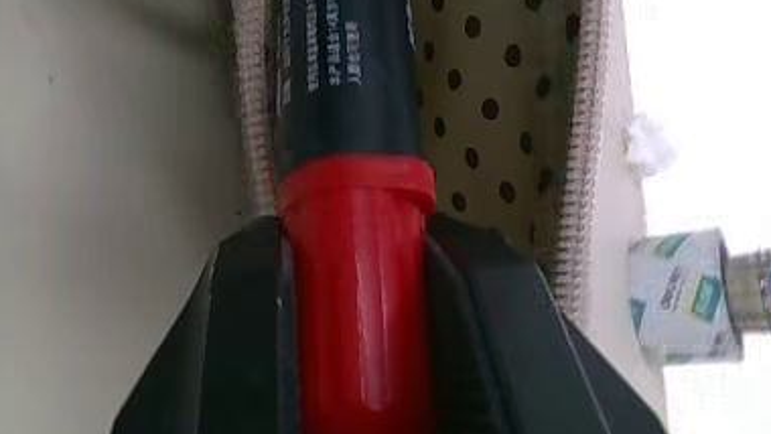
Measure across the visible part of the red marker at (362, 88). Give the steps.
True size ≈ 1.8 cm
Edges: (279, 92), (416, 87)
Size in the image = sqrt((416 - 279)^2 + (92 - 87)^2) = 137 px
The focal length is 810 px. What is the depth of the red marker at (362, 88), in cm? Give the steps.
Distance from the camera = focal length * true size / size in the image = 810 * 1.8 / 137 = 10.6 cm
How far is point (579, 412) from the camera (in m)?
0.064
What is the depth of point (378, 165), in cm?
9.4
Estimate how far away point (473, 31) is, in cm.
13.0
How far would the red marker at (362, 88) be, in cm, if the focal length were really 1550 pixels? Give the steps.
Distance from the camera = focal length * true size / size in the image = 1550 * 1.8 / 137 = 20.4 cm
